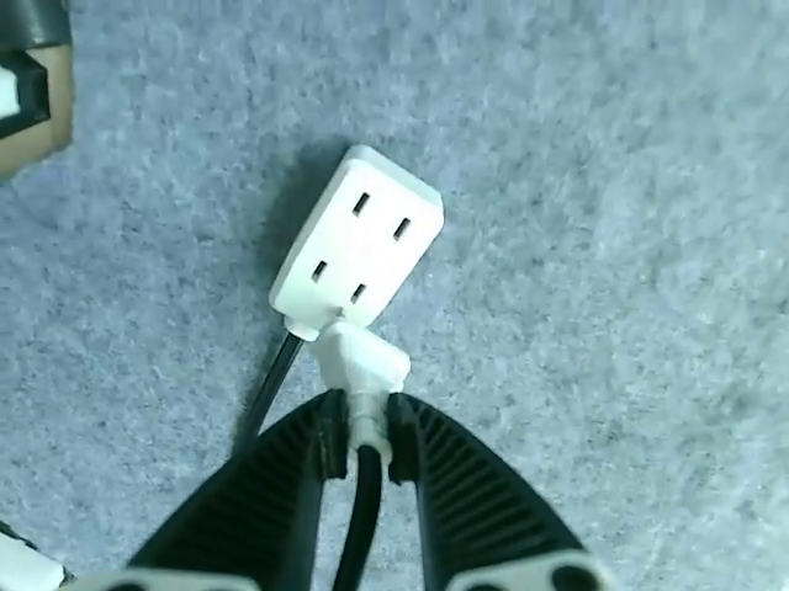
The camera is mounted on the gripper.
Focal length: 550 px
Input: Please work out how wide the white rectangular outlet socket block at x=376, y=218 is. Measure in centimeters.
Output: 3 cm
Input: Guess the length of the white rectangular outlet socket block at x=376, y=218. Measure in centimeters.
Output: 6 cm
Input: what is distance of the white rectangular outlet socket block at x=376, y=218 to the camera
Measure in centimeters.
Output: 14 cm
